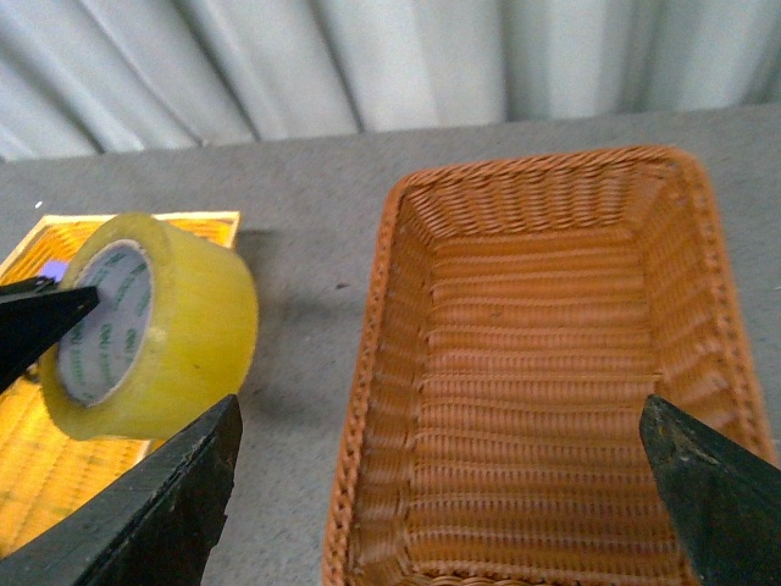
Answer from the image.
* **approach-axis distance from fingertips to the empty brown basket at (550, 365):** 21 centimeters
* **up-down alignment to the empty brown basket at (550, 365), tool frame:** 15 centimeters down
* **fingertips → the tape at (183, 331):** 15 centimeters
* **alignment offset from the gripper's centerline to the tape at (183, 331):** 10 centimeters left and 5 centimeters down
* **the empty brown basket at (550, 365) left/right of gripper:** right
